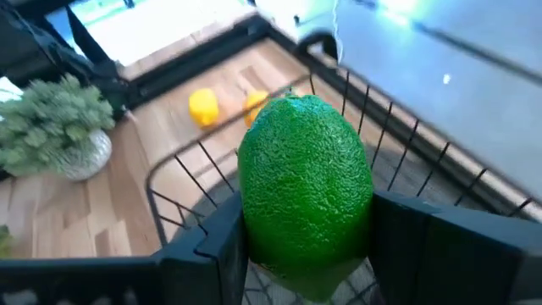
Q1. camera to point (193, 113) distance pls
A1. Around 42.9 centimeters

Q2. Checking: how far is the green lime at (304, 199) from my camera right now?
A2. Around 7.9 centimeters

Q3. Measure the straight-line distance from point (332, 267) to point (193, 113).
A3. Around 38.9 centimeters

Q4. point (373, 101) further than 80 centimeters from cam
True or false?
A4. False

Q5. Give the depth of point (418, 277) relative to the camera.
A5. Around 6.3 centimeters

